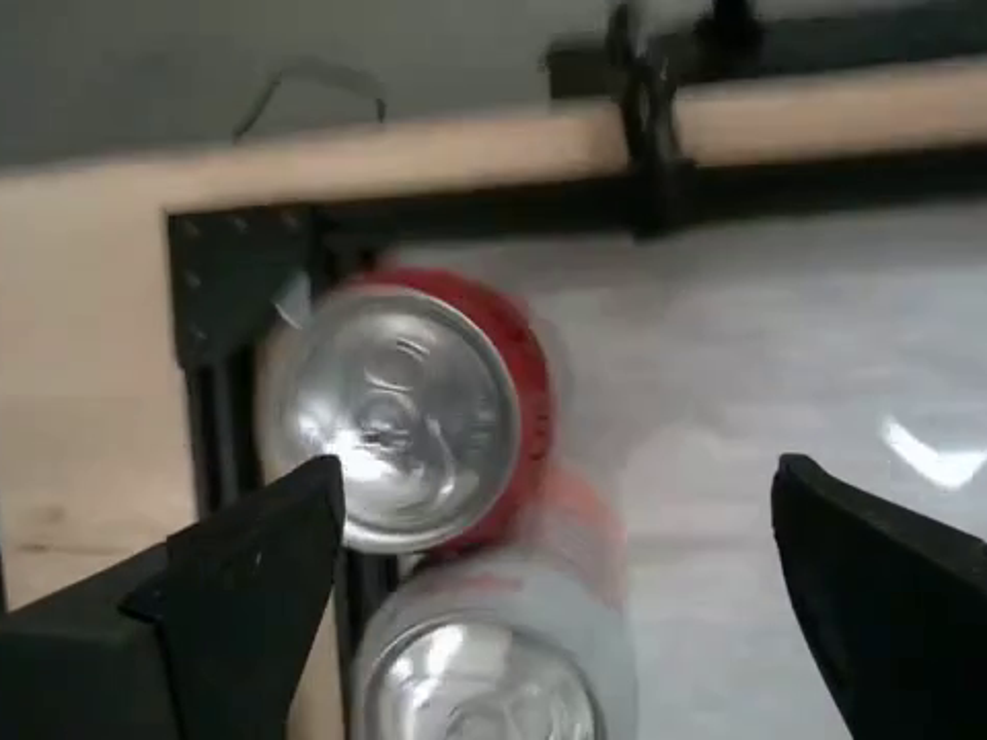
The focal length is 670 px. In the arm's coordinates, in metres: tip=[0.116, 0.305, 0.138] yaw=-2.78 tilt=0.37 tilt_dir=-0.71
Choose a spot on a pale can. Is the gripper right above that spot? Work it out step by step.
Pale can: pixel (478, 679)
Going straight down, the gripper lands at: (601, 416)
Offset right in the image ~ -0.022 m
Offset up in the image ~ -0.047 m
Image right, in the arm's axes = (cos(yaw), sin(yaw)) = (cos(-2.78), sin(-2.78)) = (-0.935, -0.354)
Image up, in the arm's axes = (-sin(yaw), cos(yaw)) = (0.354, -0.935)
Move = offset right * image right + offset up * image up = -0.022 * (-0.935, -0.354) + (-0.047) * (0.354, -0.935) = (0.004, 0.052) m
New position = tip + move = (0.116, 0.305) + (0.004, 0.052) = (0.120, 0.357) m
Length of the move = sqrt(0.004**2 + 0.052**2) = 0.052 m
Lined up (within 0.02 m)? 0.052 >= 0.02, so no
